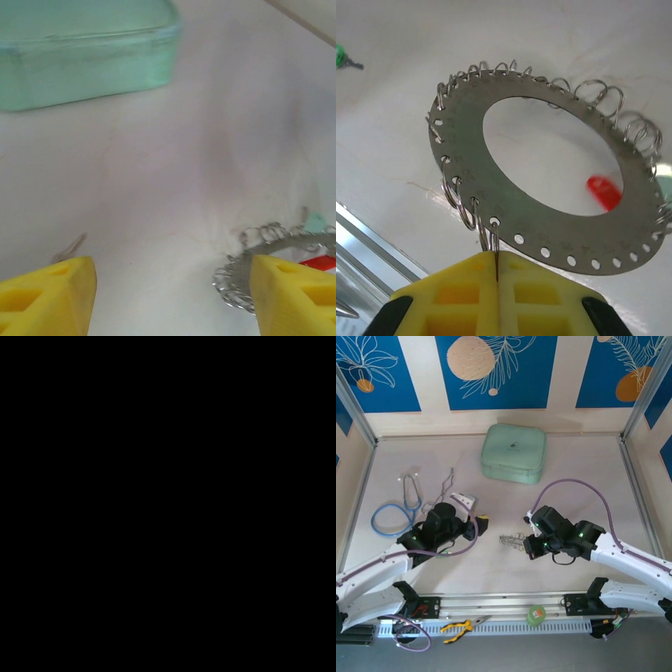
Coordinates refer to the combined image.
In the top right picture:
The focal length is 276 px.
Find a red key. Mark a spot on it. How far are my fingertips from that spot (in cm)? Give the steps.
Where the fingertips would meet: at (497, 266), depth: about 9.4 cm
Red key: at (604, 193), depth: about 19.1 cm
Ahead = object depth - fingertip depth = 19.1 - 9.4 = 9.7 cm
Right of the fingertips: about 7.6 cm
Down from the fingertips: about -1.6 cm
Straight-line distance = sqrt(ahead^2 + right^2 + down^2) = sqrt(9.7^2 + 7.6^2 + (-1.6)^2) = 12.4 cm
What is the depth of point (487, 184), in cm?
11.4
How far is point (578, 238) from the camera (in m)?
0.115
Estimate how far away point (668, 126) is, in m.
0.184
